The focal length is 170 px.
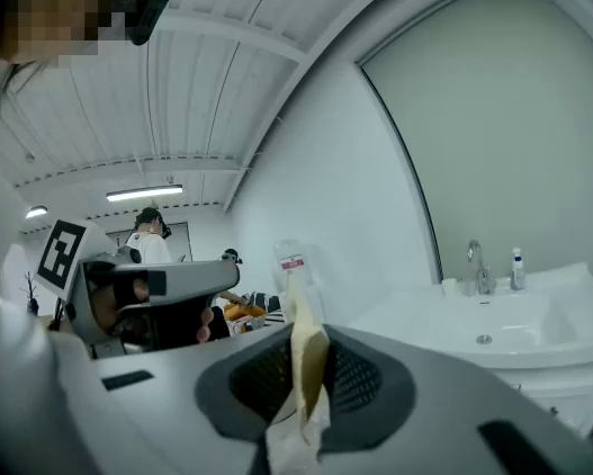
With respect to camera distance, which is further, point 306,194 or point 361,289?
point 306,194

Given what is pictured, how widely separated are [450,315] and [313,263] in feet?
3.854

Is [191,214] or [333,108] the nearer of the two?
[333,108]

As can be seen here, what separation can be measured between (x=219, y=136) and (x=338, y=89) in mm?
1601

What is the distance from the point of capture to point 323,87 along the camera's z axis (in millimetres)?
1137

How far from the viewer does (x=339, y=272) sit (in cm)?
127.5

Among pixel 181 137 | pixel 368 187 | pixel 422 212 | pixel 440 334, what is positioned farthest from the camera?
pixel 181 137

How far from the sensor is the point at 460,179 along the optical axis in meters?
0.618

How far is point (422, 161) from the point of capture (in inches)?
30.69

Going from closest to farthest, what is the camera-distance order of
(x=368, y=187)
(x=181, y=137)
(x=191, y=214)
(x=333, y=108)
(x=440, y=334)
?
(x=440, y=334) → (x=368, y=187) → (x=333, y=108) → (x=181, y=137) → (x=191, y=214)

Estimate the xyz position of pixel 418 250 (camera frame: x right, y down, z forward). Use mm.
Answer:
(631, 66, 751)

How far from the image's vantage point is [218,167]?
7.787 ft

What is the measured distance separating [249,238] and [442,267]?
9.364ft

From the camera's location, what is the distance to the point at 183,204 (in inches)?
141.36

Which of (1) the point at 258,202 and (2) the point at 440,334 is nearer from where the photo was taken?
(2) the point at 440,334

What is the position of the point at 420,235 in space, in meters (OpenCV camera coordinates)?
(0.630, -0.012, 0.734)

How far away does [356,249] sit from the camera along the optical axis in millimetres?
1109

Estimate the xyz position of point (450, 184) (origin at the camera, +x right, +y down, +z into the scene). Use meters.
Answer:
(0.809, -0.297, 0.669)

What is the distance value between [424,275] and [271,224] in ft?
5.866

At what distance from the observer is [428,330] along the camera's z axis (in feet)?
1.423

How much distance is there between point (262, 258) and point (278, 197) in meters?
1.064

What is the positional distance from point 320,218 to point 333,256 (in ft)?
1.068

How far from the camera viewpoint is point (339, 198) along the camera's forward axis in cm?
118.2
